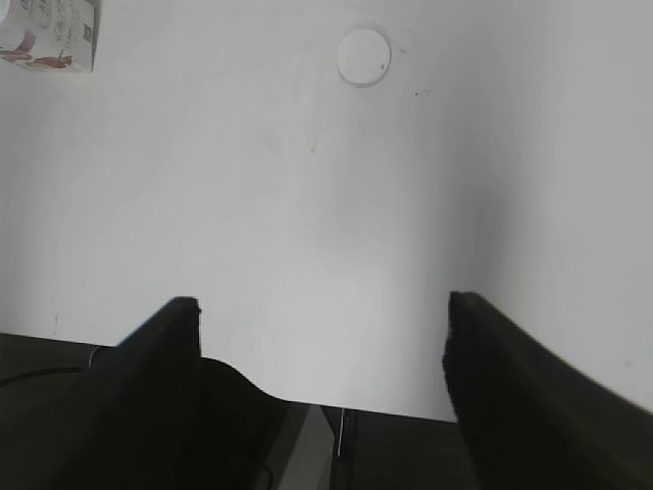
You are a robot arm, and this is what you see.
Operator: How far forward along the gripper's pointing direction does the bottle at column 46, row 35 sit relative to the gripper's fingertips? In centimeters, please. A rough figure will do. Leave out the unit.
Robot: 26
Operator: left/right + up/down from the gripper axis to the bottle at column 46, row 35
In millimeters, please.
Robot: left 176, up 50
